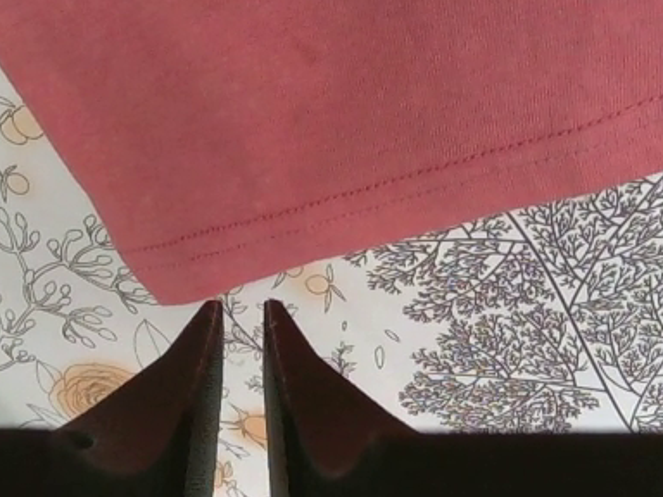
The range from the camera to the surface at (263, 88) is 16.0 centimeters.
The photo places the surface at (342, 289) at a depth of 19.5 centimeters.
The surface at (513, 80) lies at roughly 15.7 centimeters from the camera.
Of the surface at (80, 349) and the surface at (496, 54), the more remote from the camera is the surface at (80, 349).
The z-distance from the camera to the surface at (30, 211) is 18.4 centimeters.
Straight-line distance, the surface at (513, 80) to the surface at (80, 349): 15.4 centimeters.
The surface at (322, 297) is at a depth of 19.7 centimeters.
